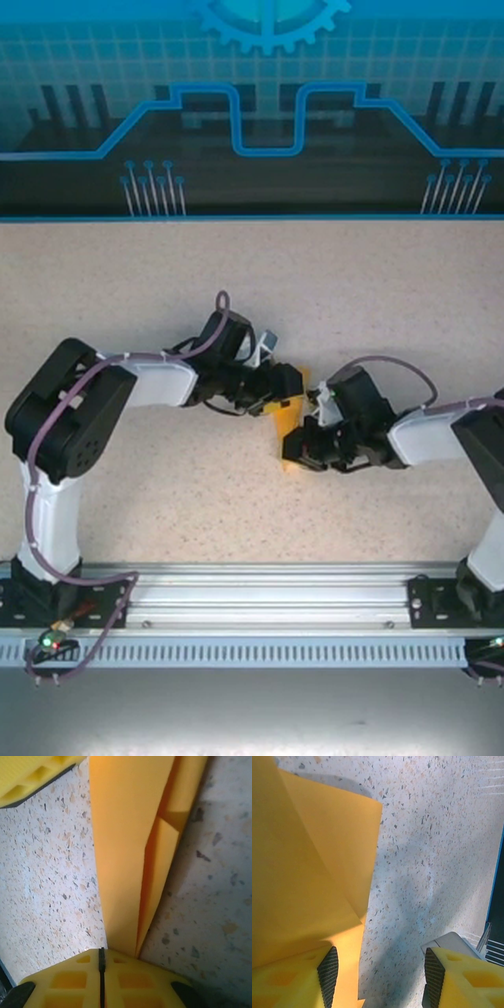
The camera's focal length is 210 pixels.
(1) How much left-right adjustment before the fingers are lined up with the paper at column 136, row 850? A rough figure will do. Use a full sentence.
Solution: For the fingers to line up with the paper at column 136, row 850, the hand should shift 1 centimeter to the right.
